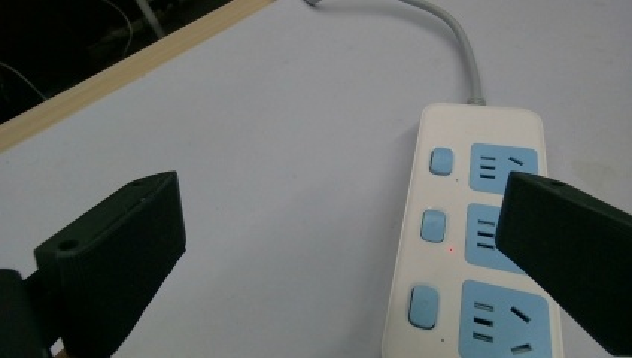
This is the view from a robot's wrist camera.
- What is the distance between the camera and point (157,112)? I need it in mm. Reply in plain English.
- The depth of point (157,112) is 314 millimeters.
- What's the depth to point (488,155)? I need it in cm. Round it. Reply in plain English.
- Point (488,155) lies at roughly 19 centimeters from the camera.
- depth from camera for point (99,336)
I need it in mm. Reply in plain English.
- In this image, the depth of point (99,336) is roughly 61 millimeters.
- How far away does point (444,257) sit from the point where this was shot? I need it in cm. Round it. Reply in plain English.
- The estimated depth of point (444,257) from the camera is 16 centimeters.
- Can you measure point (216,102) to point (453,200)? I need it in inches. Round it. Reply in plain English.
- From point (216,102) to point (453,200) it is 9 inches.
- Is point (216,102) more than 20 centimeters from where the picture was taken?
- yes
